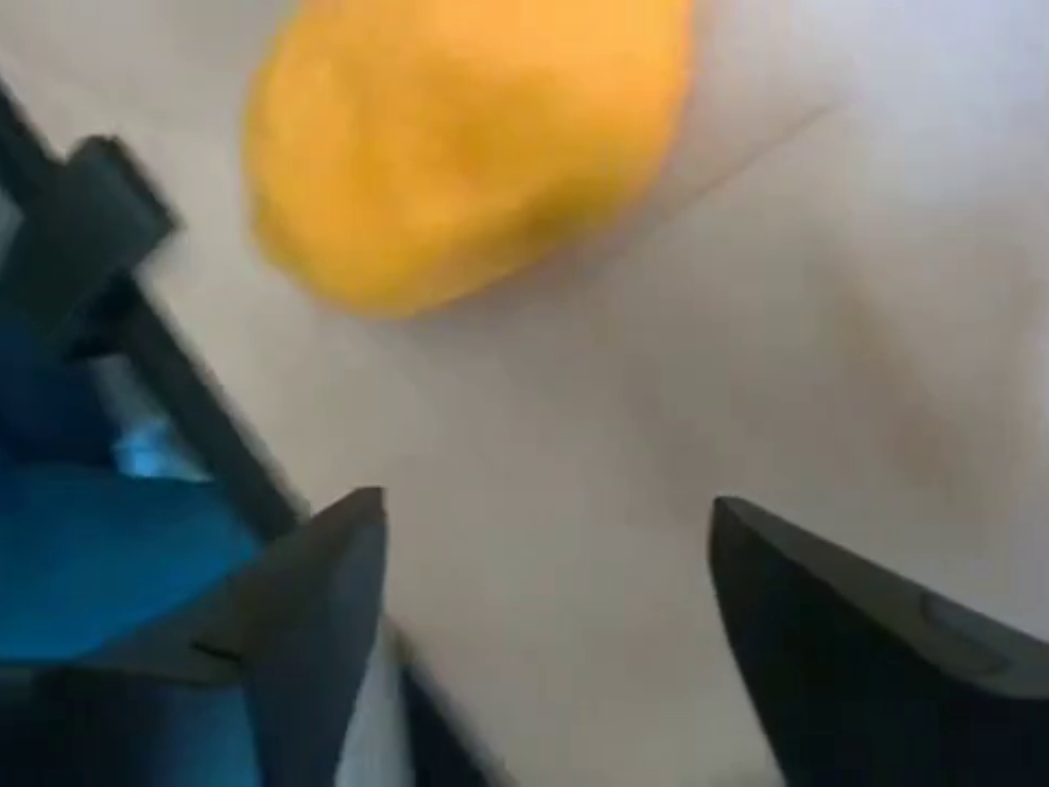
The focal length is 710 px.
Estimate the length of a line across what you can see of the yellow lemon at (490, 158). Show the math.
Actual span ≈ 5.9 cm
Endpoints: (245, 158), (663, 158)
Span in pixels = 663 - 245 = 418 px
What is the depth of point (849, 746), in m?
0.07
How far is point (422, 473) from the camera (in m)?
0.16
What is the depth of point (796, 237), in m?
0.12
